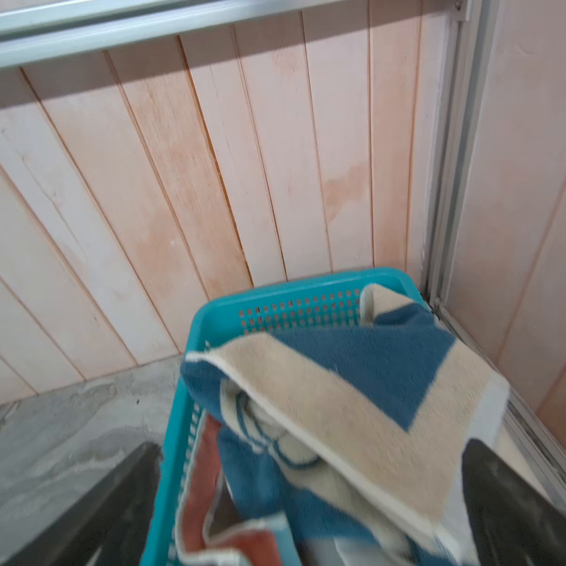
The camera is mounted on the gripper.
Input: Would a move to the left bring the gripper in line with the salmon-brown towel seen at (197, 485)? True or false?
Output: True
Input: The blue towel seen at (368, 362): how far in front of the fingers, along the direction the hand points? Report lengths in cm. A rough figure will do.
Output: 14 centimetres
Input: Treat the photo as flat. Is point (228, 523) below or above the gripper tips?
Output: Below
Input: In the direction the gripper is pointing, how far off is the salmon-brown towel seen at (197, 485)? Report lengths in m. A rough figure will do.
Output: 0.10 metres
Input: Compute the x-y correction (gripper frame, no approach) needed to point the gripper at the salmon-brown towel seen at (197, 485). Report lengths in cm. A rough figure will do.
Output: Left by 9 centimetres, then down by 17 centimetres
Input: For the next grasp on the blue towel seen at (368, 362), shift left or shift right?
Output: Right
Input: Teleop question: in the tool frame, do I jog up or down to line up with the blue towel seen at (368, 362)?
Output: Down
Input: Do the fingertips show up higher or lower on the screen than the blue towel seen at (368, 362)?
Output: Lower
